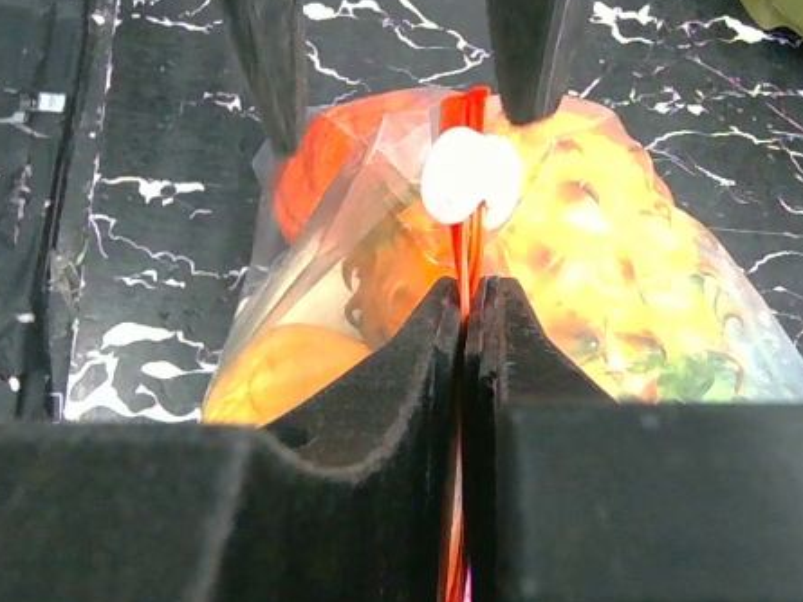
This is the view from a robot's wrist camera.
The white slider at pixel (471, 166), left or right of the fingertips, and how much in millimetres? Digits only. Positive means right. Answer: 2
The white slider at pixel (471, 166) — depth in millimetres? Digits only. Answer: 121
